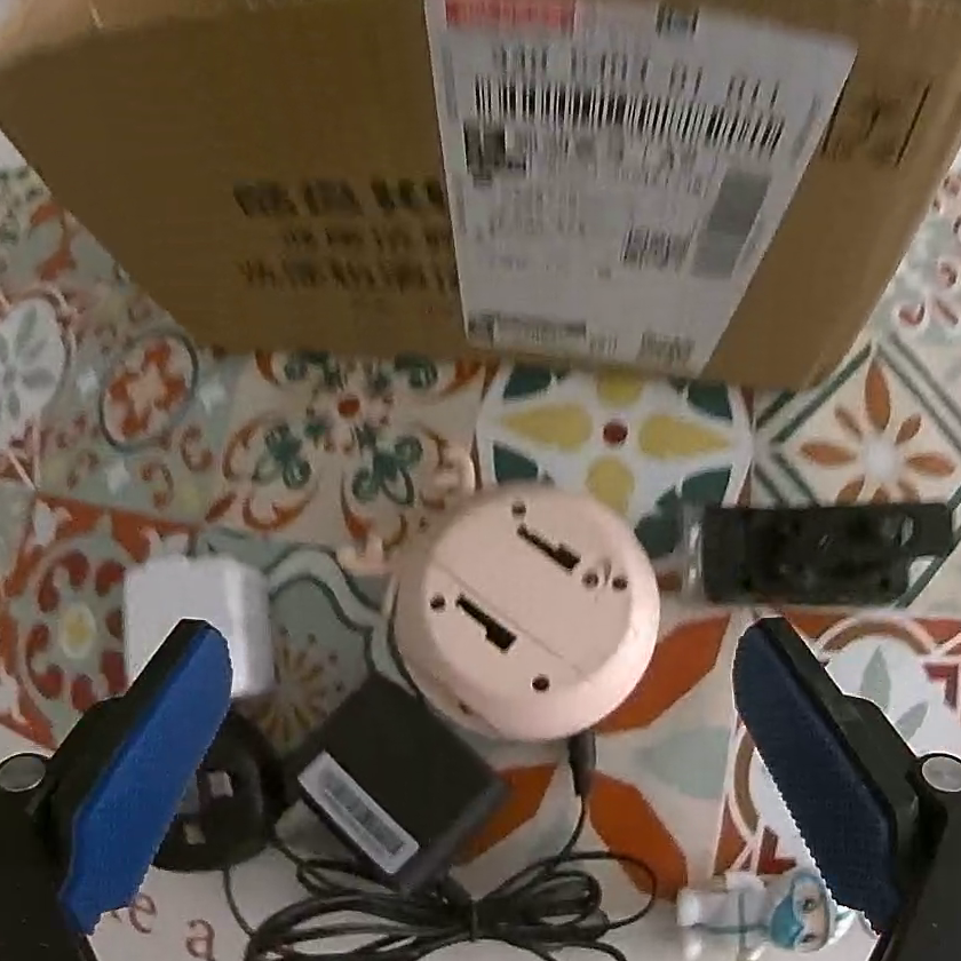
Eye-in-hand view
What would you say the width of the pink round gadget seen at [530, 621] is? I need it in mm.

71 millimeters

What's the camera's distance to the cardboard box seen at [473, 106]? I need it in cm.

12.9 centimeters

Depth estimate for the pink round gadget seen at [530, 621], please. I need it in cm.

17.5 centimeters

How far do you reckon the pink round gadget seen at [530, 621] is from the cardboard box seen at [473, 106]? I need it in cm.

12.2 centimeters

